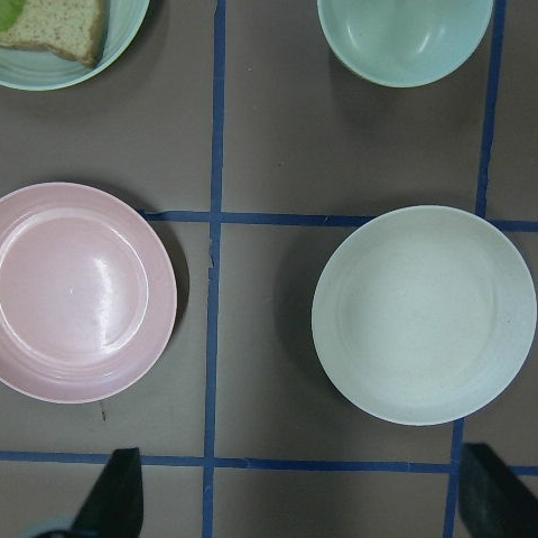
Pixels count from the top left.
1. Determine the vertical component, in the gripper camera image, of the pink plate located at (65, 285)'s offset from the gripper's pointing line.
Up: 0.9 cm.
2. For the next grasp on the pink plate located at (65, 285), shift left or shift right?
Left.
3. Give the along-axis distance from the fingertip plane to the pink plate located at (65, 285).
Approximately 33.4 cm.
